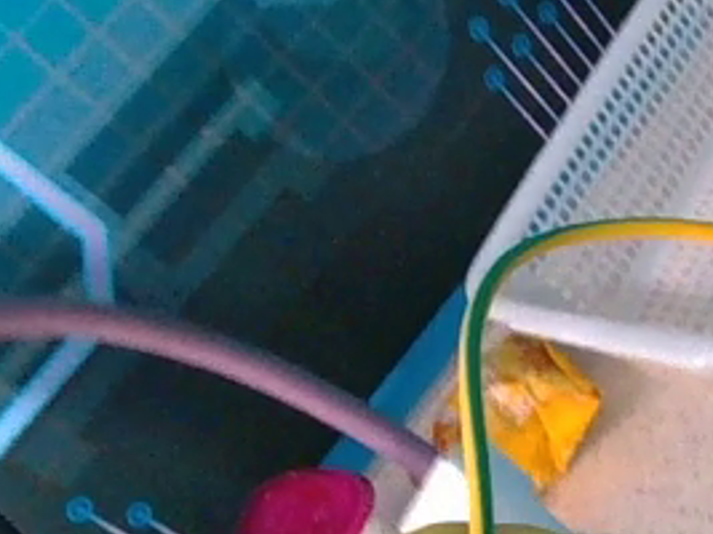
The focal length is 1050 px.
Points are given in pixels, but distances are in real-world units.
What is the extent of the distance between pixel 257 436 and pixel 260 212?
0.174 meters

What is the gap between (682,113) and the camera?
0.710 meters

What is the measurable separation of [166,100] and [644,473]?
15.76 inches

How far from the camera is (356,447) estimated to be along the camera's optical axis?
2.712ft

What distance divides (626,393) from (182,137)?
0.348 metres

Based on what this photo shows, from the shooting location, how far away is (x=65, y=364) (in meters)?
0.744

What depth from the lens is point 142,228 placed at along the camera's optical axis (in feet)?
2.446

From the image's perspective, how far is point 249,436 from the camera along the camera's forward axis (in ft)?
2.677

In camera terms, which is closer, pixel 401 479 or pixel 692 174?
pixel 692 174

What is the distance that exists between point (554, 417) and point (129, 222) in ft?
1.051

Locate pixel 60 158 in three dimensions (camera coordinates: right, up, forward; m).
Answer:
(-0.194, 0.073, 0.712)

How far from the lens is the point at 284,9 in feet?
2.462

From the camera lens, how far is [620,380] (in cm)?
65.6

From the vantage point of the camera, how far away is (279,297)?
80.0cm

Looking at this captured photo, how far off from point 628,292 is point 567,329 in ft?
0.464

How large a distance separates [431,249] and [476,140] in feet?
0.315

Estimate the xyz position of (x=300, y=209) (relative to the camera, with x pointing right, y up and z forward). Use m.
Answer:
(-0.040, 0.044, 0.791)

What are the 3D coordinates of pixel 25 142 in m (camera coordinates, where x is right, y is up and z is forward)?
(-0.213, 0.082, 0.700)

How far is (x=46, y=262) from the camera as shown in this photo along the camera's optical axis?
0.724 m
